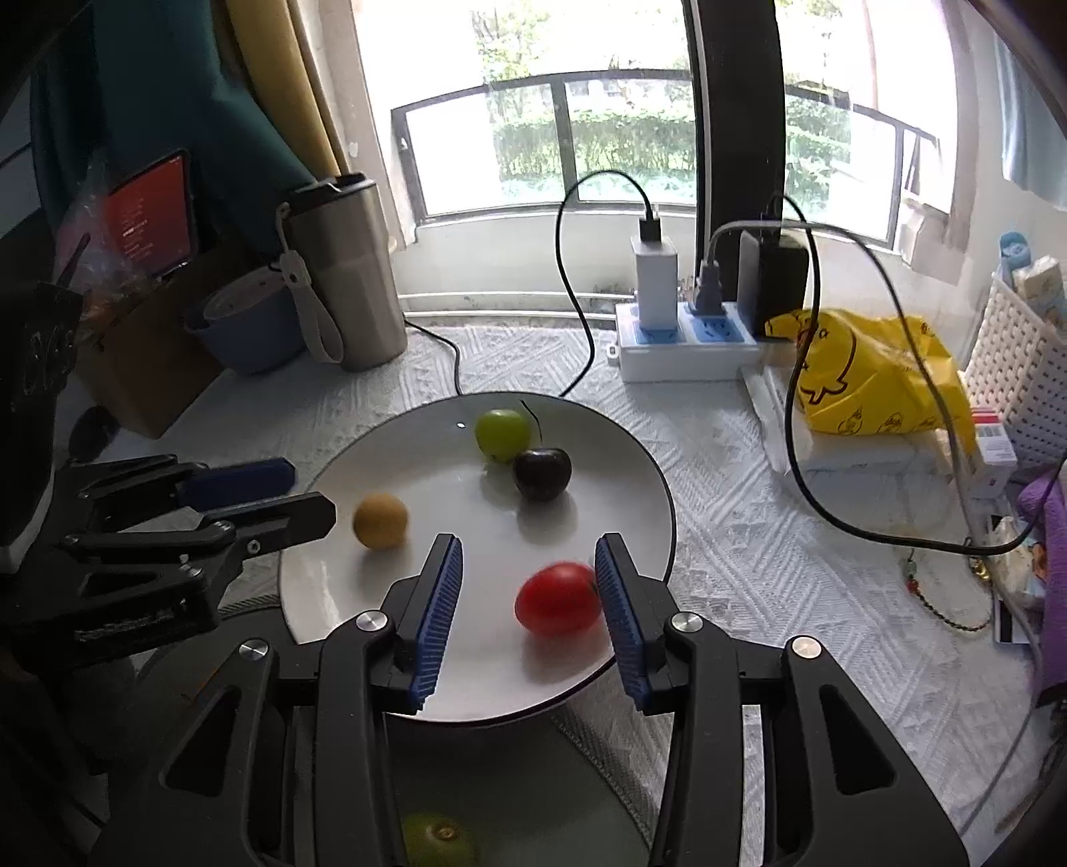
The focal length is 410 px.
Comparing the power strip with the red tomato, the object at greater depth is the power strip.
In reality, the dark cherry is 2.7 centimeters wide.
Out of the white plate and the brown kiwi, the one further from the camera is the white plate.
